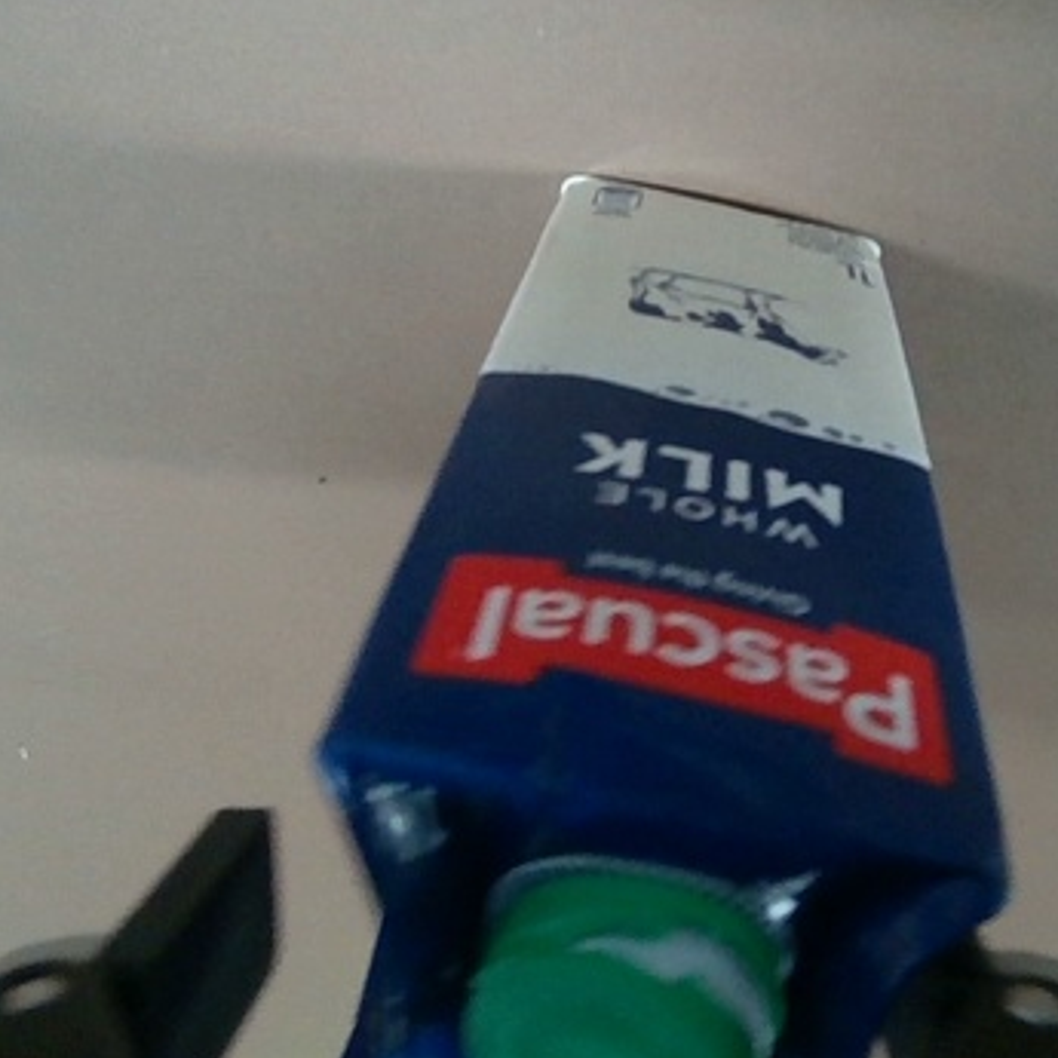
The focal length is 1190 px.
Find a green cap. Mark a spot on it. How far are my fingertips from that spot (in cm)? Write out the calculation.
Where the fingertips would meet: at (569, 898), depth: about 16.4 cm
Green cap: at (611, 1028), depth: about 11.2 cm
Ahead = object depth - fingertip depth = 11.2 - 16.4 = -5.2 cm
Right of the fingertips: about 0.7 cm
Down from the fingertips: about -0.7 cm
Straight-line distance = sqrt(ahead^2 + right^2 + down^2) = sqrt((-5.2)^2 + 0.7^2 + (-0.7)^2) = 5.3 cm
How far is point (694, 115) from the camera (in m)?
0.270
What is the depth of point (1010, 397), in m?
0.299
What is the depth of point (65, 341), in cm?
30.9
